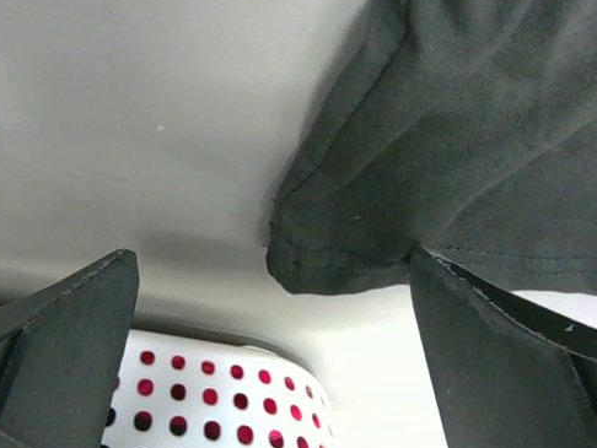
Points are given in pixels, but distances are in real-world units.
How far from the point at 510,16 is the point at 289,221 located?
7.4 cm

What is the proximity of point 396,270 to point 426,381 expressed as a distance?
0.349 ft

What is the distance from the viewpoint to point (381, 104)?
11.0 cm

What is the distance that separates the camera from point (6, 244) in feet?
0.493

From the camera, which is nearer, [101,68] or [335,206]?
[101,68]

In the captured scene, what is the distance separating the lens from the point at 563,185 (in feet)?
0.465

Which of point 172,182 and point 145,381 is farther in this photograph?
point 145,381

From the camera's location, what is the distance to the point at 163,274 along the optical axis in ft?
0.542

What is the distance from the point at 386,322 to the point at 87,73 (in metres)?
0.142

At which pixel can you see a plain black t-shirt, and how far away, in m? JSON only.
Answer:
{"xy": [484, 115], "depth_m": 0.122}

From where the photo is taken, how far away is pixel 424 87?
0.346ft

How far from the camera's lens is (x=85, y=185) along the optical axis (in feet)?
0.438

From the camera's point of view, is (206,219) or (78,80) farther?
(206,219)

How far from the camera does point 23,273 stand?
16.2 cm

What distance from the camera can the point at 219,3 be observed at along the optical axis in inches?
3.84

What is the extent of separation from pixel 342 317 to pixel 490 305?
94 mm

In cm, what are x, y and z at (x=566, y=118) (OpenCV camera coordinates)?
(6.6, -2.6, 12.0)

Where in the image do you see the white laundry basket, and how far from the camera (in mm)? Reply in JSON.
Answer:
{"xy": [226, 422], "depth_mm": 162}

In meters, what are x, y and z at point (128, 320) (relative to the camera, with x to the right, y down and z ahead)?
(-0.050, 0.028, 0.139)
